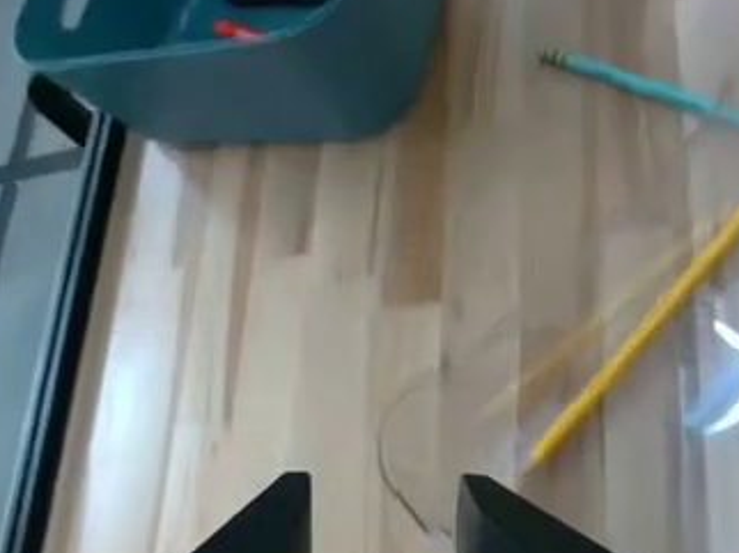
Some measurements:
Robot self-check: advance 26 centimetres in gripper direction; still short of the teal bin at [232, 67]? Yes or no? Yes
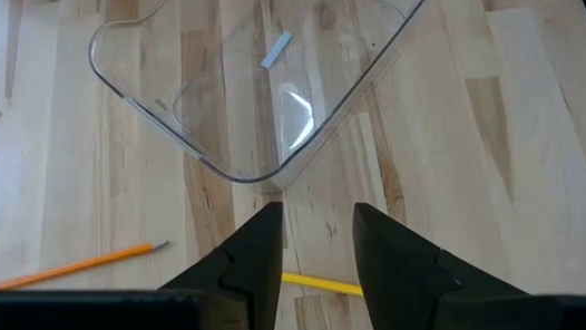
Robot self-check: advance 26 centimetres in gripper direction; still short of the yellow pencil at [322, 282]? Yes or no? No
